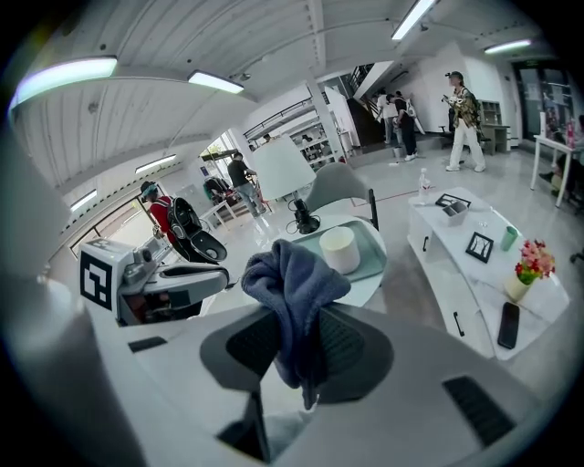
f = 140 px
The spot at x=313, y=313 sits 8.7 cm from the camera.
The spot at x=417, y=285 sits 70.8 cm from the camera.
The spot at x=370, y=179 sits 239.5 cm from the camera.
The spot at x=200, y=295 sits 13.5 cm from the camera.
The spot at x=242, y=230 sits 287.0 cm from the camera.
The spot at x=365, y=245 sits 37.2 cm from the camera.
